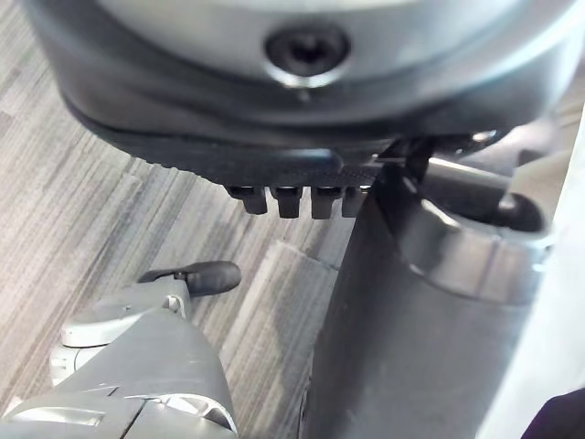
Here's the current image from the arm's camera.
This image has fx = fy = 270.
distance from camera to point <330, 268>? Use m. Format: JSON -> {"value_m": 0.613}
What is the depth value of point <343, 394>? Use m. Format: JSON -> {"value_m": 0.062}
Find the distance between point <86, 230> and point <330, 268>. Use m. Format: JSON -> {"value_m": 0.498}
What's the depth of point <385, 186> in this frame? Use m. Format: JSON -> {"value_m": 0.060}
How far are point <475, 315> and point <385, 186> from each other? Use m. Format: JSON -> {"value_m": 0.030}
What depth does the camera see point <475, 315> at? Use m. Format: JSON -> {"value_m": 0.046}
